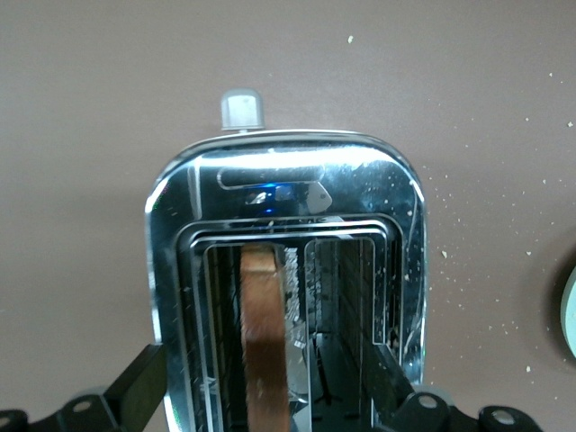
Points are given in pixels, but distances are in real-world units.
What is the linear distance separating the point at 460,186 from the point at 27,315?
1.571 ft

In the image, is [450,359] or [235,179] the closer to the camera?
[235,179]

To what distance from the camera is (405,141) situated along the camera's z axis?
0.357 metres

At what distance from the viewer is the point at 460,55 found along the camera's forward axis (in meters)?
0.343

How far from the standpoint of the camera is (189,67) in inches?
12.99

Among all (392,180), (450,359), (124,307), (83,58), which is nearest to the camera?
(392,180)

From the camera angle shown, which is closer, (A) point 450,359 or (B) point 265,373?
(B) point 265,373

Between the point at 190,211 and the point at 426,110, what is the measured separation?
280mm

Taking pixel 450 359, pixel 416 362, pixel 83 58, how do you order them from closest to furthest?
pixel 416 362 → pixel 83 58 → pixel 450 359

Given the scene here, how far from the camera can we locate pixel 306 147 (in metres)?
0.172

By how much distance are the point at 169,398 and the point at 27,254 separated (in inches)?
10.48

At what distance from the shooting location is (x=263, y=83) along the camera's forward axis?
1.105ft

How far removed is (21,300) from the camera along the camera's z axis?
36.2 centimetres

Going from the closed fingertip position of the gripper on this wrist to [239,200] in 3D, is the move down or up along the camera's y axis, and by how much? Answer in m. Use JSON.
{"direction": "up", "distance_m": 0.072}

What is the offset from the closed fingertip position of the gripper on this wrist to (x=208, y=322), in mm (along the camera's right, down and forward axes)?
(-34, -7, 22)

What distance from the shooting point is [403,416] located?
0.321 ft

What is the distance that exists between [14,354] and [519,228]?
1.861 feet

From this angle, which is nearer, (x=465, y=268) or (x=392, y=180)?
(x=392, y=180)

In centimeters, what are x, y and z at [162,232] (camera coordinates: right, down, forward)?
(-6.4, 0.6, 17.4)

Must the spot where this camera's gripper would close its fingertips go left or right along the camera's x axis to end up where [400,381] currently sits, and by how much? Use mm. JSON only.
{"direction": "right", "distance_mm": 48}

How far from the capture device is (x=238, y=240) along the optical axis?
0.586 feet

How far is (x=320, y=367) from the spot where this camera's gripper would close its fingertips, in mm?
64

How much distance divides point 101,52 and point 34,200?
0.520 feet

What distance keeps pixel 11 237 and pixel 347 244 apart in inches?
13.73

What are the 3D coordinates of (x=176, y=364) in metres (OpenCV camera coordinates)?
(-0.062, 0.078, 0.188)

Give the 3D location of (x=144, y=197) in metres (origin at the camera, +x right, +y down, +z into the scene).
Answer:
(-0.148, -0.023, 0.350)

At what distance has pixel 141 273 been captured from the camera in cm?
36.5
